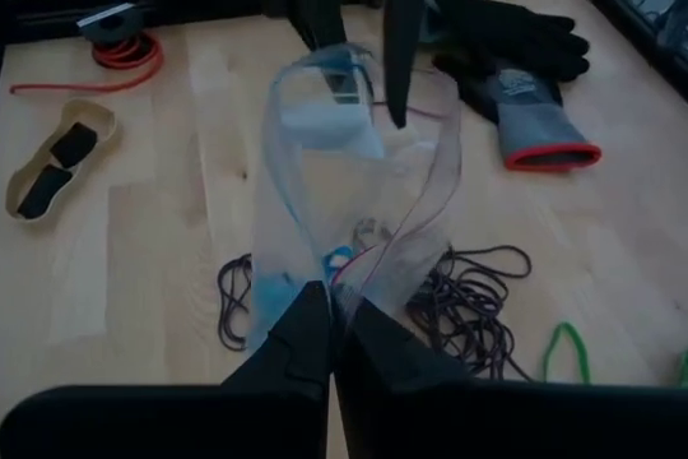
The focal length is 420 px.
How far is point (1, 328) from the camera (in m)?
0.310
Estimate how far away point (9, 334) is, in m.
0.307
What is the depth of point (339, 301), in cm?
9.1
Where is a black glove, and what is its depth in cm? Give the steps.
Position in the image: (501, 31)
Edges: (451, 31), (588, 48)
Span in pixels = √((588 - 451)² + (48 - 31)²) = 138 px
Actual span ≈ 15.2 cm
Distance from the camera = focal length · actual span / span in pixels = 420 · 15.2 / 138 = 46.3 cm
